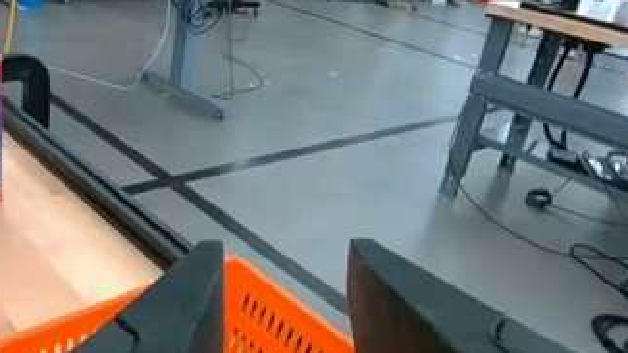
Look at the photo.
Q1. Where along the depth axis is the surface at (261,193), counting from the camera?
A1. 2.46 m

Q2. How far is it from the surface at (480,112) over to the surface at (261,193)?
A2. 0.99 m

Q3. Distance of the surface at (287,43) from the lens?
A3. 4.70 m

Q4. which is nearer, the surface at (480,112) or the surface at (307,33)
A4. the surface at (480,112)

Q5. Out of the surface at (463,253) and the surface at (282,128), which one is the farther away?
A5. the surface at (282,128)

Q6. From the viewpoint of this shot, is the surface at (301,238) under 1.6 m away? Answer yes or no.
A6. no

